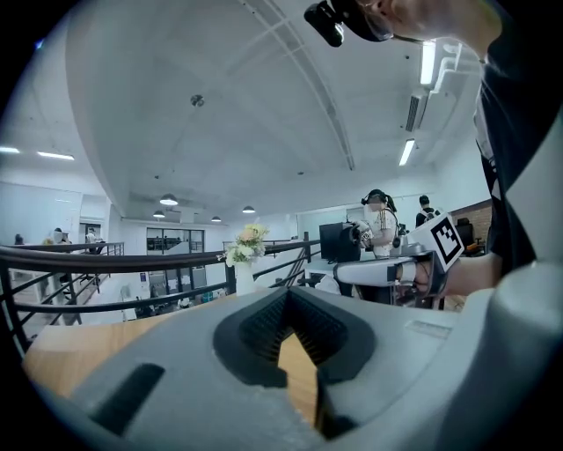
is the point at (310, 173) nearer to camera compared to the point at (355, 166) no
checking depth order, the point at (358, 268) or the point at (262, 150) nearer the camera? the point at (358, 268)
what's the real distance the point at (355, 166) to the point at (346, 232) 14 feet
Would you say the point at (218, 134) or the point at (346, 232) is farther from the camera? the point at (218, 134)
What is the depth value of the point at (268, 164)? 13 feet
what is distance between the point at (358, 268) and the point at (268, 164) 14 feet
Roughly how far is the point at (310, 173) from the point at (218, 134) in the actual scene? 11 feet
